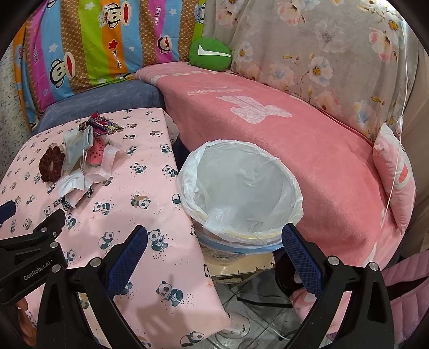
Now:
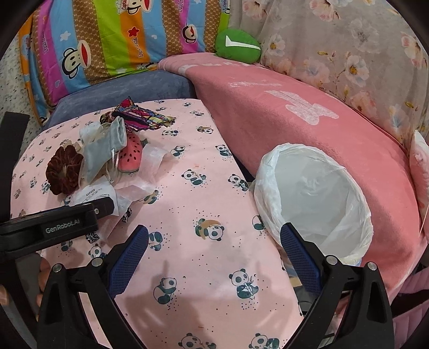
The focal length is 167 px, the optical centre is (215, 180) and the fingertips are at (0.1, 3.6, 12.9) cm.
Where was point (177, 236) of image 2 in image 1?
[119, 205]
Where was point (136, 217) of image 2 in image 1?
[96, 194]
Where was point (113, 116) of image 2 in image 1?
[86, 125]
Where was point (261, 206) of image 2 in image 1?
[180, 186]
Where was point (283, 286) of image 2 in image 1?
[189, 247]
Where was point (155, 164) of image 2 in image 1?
[110, 159]
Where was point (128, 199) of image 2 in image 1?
[90, 181]
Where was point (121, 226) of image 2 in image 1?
[86, 200]
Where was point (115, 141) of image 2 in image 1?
[85, 143]
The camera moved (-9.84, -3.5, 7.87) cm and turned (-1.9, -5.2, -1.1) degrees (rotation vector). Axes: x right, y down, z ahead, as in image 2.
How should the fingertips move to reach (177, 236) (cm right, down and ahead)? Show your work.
Match in image 1: (119, 205)
Lens distortion: too large to triangulate
Depth by eye ≈ 19.0 cm
Right of the camera ≈ -4.7 cm
Down from the camera ≈ 6.7 cm
Offset = (right, down, depth) − fingertips = (-4.7, 6.7, 19.0) − (0.1, 3.6, 12.9) = (-4.8, 3.1, 6.1) cm
Between the fingers? no
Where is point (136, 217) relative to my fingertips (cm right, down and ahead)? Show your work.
Match in image 1: (96, 194)
Lens distortion: large, but it mostly cancels out here
Without the rotation = (96, 194) rotated by (1.9, 5.2, 1.1) degrees = (118, 186)
Parallax in y = 186 − 217 = -31 px
Pixels from centre = 186 − 180 = 6 px
Depth = (focal length × move down − pixels from centre × move ahead) ÷ parallax = (167 × (-3.5) − 6 × 7.87) ÷ (-31) = (-584.5 − 47.22) ÷ (-31) = -631.72 ÷ (-31) = 20.4 cm
Right of the camera ≈ -10.7 cm
Down from the camera ≈ 5.0 cm
Offset = (right, down, depth) − fingertips = (-10.7, 5.0, 20.4) − (0.1, 3.6, 12.9) = (-10.8, 1.4, 7.5) cm
Between the fingers? no
